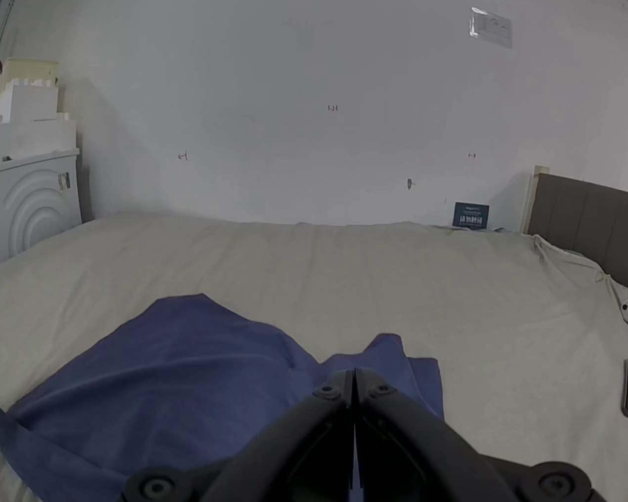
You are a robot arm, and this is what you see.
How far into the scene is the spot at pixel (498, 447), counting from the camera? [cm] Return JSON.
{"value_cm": 21.6}
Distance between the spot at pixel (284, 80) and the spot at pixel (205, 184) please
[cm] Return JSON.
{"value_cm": 53.4}
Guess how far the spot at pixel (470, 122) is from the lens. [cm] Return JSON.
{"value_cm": 97.0}
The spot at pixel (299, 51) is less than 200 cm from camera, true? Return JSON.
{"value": true}
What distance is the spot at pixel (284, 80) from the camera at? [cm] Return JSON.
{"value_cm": 98.2}
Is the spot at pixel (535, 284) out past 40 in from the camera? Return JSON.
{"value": false}
